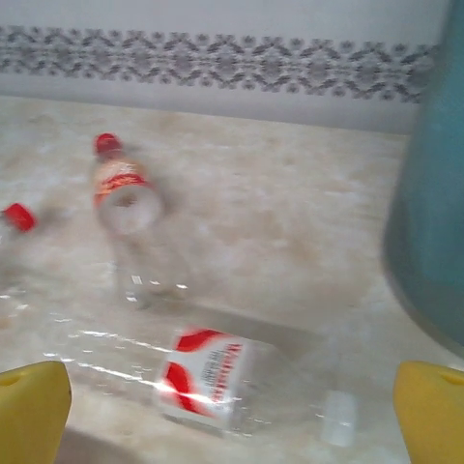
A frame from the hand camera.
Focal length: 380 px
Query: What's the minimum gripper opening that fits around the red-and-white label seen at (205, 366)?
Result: 5 centimetres
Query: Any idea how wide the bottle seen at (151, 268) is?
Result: 6 centimetres
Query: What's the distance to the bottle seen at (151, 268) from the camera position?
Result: 37 centimetres
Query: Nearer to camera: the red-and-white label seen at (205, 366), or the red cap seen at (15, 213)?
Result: The red-and-white label
